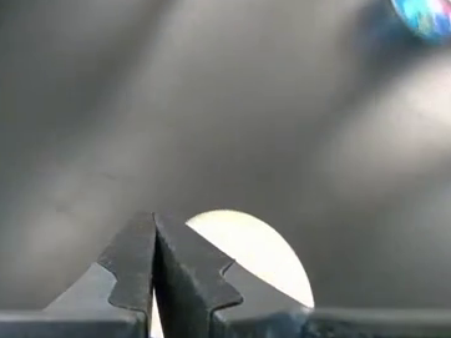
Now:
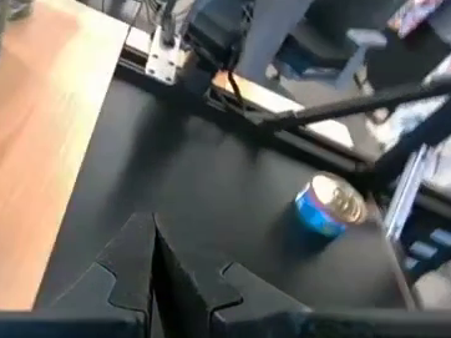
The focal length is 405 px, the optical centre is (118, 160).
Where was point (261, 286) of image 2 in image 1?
on the gripper
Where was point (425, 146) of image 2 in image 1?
out of view
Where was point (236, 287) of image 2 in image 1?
on the gripper
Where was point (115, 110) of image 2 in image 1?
out of view
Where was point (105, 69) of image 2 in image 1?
out of view
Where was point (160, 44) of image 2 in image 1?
out of view
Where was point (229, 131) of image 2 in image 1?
out of view
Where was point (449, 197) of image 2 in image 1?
out of view
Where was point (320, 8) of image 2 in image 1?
out of view
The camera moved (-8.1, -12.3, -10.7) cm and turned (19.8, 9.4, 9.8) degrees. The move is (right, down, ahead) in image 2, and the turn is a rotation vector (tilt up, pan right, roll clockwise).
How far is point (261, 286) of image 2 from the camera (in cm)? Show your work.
Same point in image 1: it moves with the camera, so can't triangulate
Depth by eye ≈ 6.6 cm
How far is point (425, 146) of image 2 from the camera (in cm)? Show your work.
Same point in image 1: out of view, so can't triangulate
Depth by eye ≈ 62.1 cm
